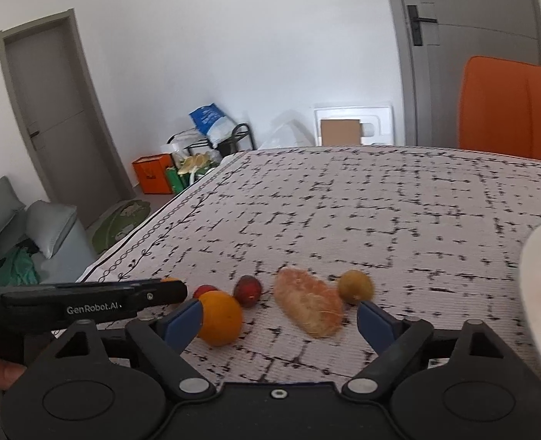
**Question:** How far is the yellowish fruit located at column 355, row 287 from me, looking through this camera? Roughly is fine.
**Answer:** 19cm or so.

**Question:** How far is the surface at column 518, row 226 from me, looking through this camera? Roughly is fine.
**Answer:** 21cm or so.

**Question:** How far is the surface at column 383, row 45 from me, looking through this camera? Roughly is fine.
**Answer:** 125cm or so.

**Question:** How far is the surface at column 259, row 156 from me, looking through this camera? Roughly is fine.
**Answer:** 51cm or so.

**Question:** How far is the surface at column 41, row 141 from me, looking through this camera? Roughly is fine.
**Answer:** 177cm or so.

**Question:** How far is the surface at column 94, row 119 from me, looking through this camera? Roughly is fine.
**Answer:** 213cm or so.

